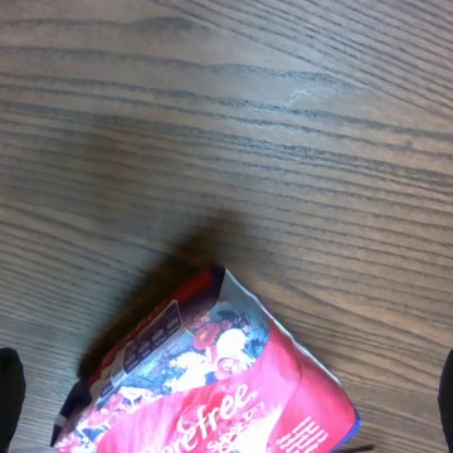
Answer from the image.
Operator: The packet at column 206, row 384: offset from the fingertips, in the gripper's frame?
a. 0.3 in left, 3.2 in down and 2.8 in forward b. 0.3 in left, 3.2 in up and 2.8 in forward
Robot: a
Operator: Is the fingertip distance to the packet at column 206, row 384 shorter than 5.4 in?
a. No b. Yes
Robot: b
